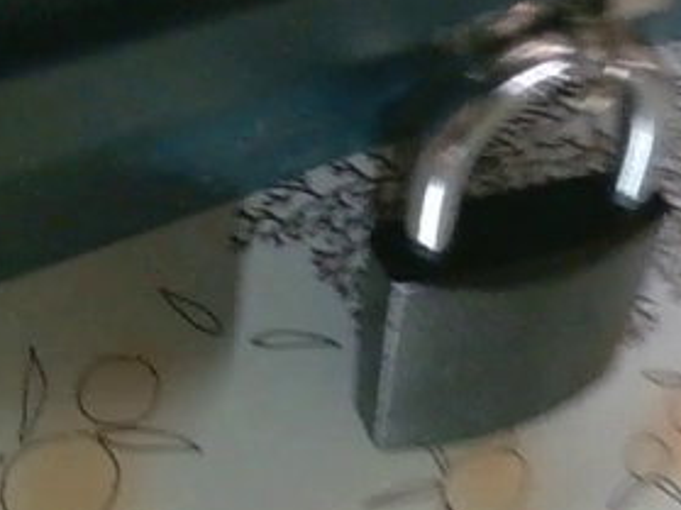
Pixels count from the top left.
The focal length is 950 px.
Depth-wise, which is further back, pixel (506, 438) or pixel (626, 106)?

pixel (506, 438)

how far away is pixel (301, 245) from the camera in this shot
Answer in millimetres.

about 114 mm

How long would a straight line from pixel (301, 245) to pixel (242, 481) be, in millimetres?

about 28 mm

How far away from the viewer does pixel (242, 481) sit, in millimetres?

about 110 mm

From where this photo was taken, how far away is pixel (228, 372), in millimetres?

about 111 mm

